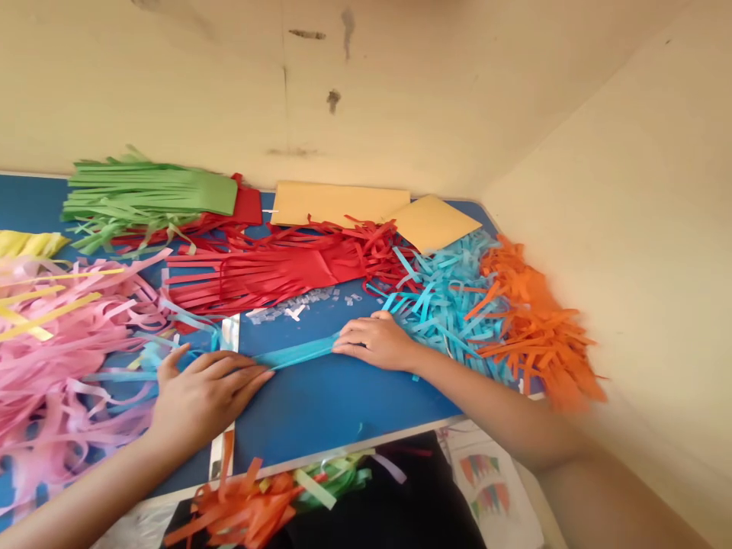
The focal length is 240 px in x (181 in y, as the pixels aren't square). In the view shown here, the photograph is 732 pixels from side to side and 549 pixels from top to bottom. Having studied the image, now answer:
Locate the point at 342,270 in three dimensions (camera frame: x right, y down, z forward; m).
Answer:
(-0.042, -0.010, 0.435)

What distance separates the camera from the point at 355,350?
13.06 inches

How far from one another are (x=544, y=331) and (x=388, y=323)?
0.912 feet

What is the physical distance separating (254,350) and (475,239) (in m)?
0.504

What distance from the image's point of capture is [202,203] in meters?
0.415

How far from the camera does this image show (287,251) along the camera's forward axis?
17.21 inches

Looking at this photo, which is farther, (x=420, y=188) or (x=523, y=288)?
(x=420, y=188)

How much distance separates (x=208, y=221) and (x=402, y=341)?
0.400 meters

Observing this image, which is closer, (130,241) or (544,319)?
(130,241)

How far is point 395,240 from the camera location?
48.9cm

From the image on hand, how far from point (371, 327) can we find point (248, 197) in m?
0.410

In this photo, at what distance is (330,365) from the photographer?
0.332 meters

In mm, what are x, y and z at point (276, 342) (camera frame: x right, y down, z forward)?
(-130, 131, 355)

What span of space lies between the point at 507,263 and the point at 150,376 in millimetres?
630

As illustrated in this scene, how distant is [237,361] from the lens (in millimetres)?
295

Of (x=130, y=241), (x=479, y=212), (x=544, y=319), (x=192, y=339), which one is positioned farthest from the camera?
(x=479, y=212)

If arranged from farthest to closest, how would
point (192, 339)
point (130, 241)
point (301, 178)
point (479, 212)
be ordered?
point (479, 212)
point (301, 178)
point (130, 241)
point (192, 339)

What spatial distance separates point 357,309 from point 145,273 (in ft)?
1.070

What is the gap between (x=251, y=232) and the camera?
1.513 feet

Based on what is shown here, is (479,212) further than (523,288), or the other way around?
(479,212)

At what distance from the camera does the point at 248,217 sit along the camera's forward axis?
455 millimetres

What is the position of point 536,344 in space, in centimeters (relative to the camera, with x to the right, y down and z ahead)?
(29.4, 15.9, 40.3)

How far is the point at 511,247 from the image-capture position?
0.555 m
